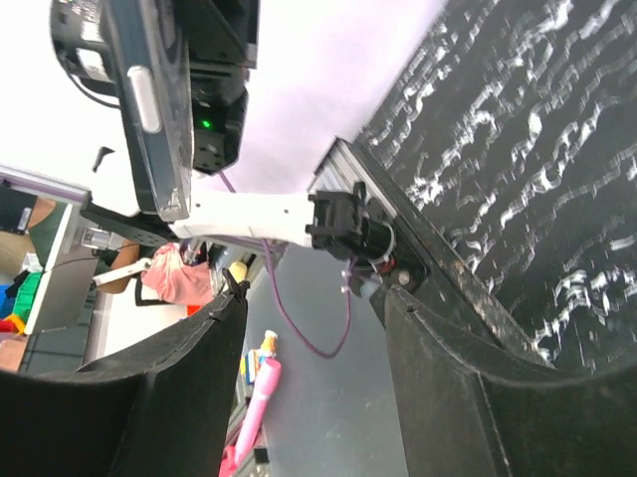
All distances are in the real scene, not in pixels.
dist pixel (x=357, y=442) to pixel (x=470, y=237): 0.332m.
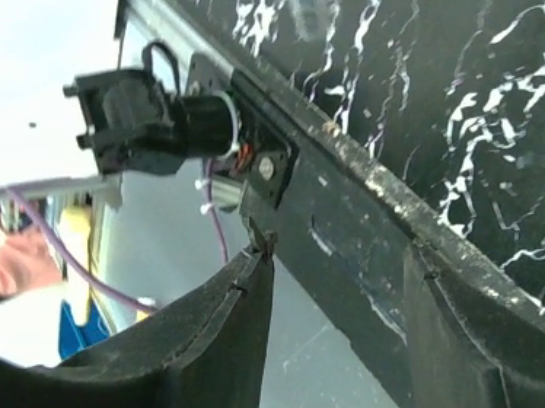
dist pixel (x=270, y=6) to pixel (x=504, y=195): 0.278m.
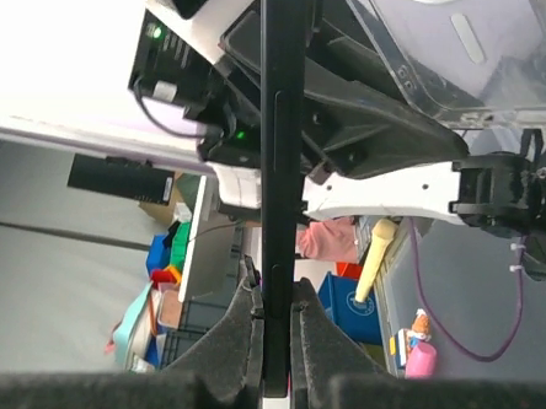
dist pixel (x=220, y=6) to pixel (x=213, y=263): 0.902m.
